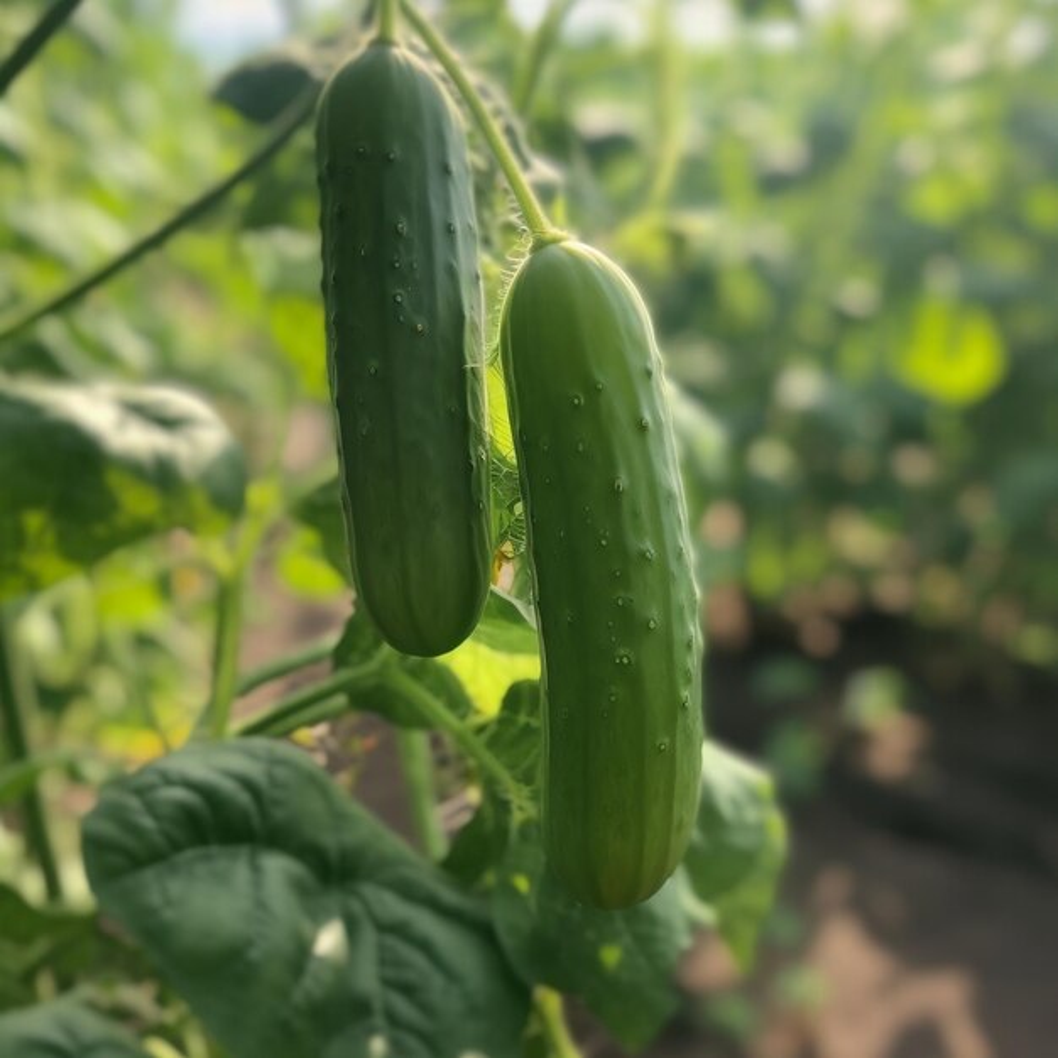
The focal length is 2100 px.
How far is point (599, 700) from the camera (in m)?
0.47
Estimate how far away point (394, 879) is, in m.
0.60
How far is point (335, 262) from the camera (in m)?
0.49
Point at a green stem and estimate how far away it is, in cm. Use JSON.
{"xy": [225, 651], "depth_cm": 65.1}
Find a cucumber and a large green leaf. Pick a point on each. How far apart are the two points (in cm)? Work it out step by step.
Cucumber: pixel (607, 577), depth ≈ 46.6 cm
Large green leaf: pixel (736, 847), depth ≈ 63.6 cm
Difference across the image ≈ 9.7 cm
Depth difference = 63.6 − 46.6 = 17.0 cm
Total distance = √(difference across the image² + depth difference²) = √(9.7² + 17.0²) = 19.6 cm
